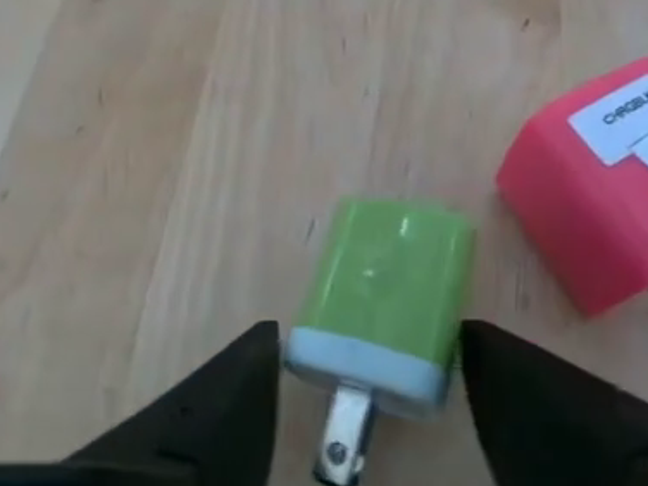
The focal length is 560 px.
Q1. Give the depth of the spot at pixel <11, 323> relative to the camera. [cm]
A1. ~12 centimeters.

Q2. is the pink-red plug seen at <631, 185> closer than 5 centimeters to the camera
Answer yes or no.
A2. No.

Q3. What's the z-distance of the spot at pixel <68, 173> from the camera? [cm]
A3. ~14 centimeters.

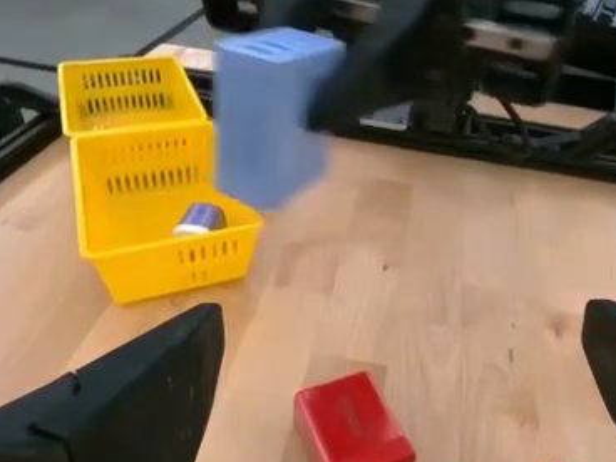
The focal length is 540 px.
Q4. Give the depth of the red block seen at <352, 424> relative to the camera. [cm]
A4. ~28 centimeters.

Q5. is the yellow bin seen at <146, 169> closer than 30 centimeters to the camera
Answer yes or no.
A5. No.

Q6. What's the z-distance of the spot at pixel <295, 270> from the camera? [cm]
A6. ~41 centimeters.

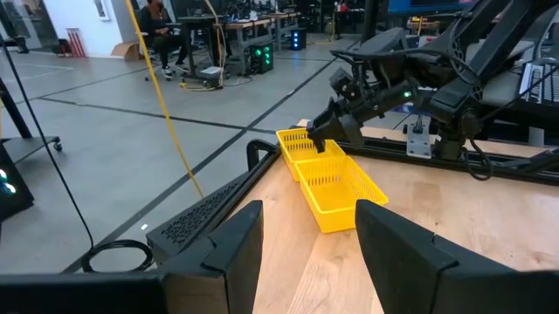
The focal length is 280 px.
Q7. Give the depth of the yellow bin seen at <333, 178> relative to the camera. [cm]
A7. ~57 centimeters.

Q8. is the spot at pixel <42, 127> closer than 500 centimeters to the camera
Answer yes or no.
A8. Yes.

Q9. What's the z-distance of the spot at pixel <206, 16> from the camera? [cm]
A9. ~416 centimeters.

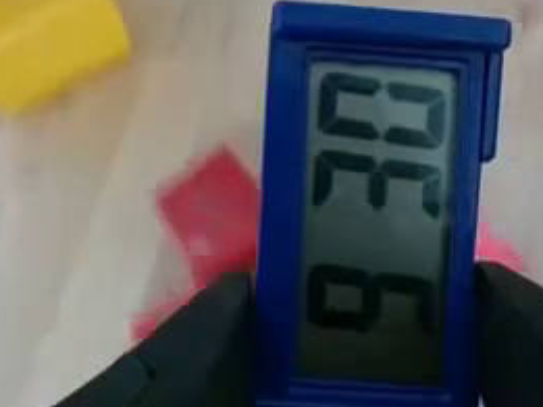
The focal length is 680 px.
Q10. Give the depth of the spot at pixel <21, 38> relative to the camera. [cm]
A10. ~36 centimeters.

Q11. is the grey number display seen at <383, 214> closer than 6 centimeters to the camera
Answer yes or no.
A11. No.

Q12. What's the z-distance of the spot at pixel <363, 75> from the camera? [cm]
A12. ~9 centimeters.

